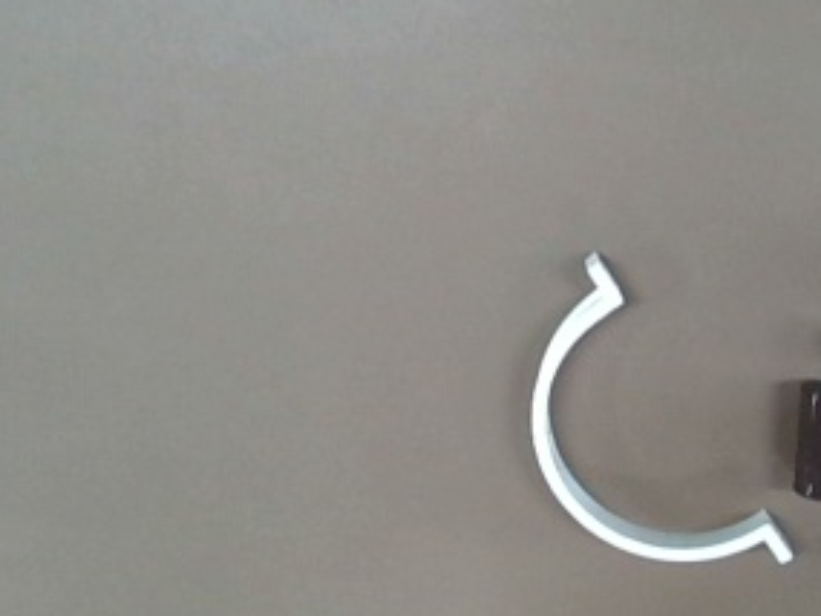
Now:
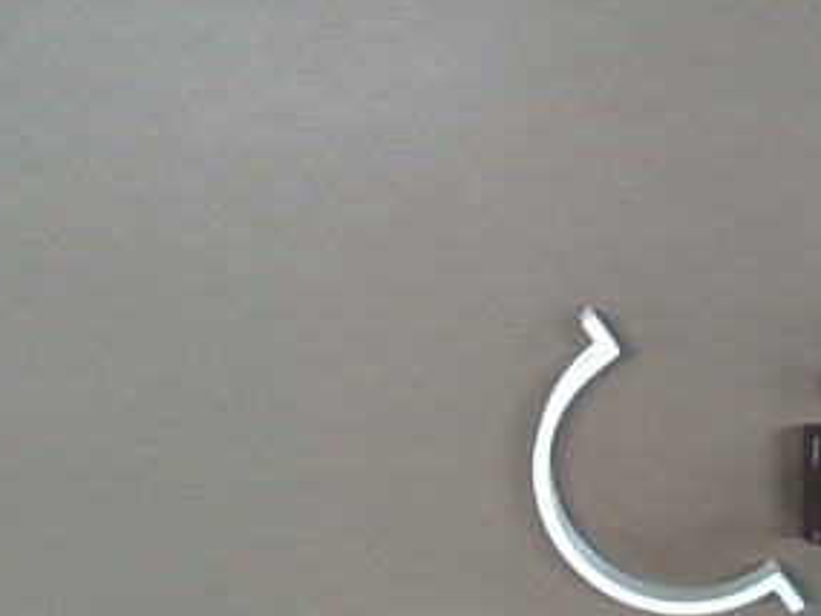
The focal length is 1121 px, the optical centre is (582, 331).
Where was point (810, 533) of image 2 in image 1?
[803, 487]
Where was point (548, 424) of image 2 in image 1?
[548, 368]
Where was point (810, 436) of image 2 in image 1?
[809, 391]
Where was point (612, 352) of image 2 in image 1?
[615, 299]
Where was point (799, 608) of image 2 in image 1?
[787, 559]
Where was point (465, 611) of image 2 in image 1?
[457, 547]
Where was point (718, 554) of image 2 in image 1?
[711, 502]
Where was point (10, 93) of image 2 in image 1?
[8, 6]
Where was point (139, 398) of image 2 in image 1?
[137, 324]
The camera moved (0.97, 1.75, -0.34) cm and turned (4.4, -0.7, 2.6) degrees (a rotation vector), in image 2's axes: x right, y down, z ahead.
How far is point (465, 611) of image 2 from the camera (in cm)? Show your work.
Match in image 1: (457, 547)
Lens distortion: small
Without the rotation = (457, 547) rotated by (-4.4, 0.7, -2.6) degrees = (481, 643)
Shift in y = 643 - 611 = 32 px
Pixels from centre = 643 - 331 = 312 px
Depth = (focal length · move down - pixels from centre · move ahead) / shift = (1121 · 1.75 - 312 · (-0.34)) / 32 = (1961.75 - (-106.08)) / 32 = 2067.83 / 32 = 64.6 cm
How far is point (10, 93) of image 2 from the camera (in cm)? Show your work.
Match in image 1: (8, 6)
Lens distortion: small
Without the rotation = (8, 6) rotated by (-4.4, 0.7, -2.6) degrees = (23, 124)
Shift in y = 124 - 93 = 31 px
Pixels from centre = 124 - 331 = -207 px
Depth = (focal length · move down - pixels from centre · move ahead) / shift = (1121 · 1.75 - (-207) · (-0.34)) / 31 = (1961.75 - 70.38) / 31 = 1891.37 / 31 = 61.0 cm
